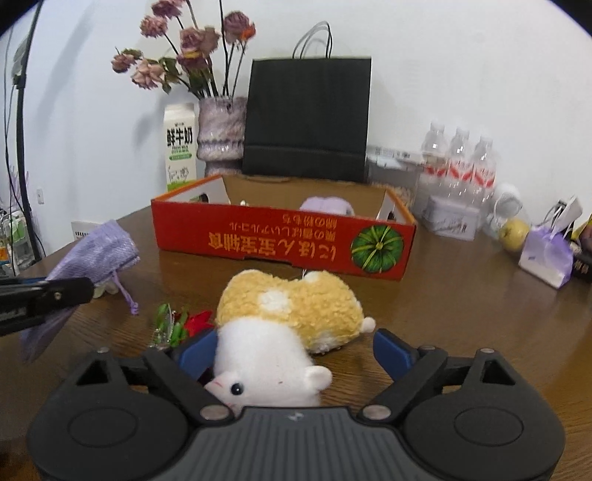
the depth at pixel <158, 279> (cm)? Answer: 28.6 centimetres
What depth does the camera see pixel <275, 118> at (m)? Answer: 0.507 metres
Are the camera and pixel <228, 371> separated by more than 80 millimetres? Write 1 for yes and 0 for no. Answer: 1
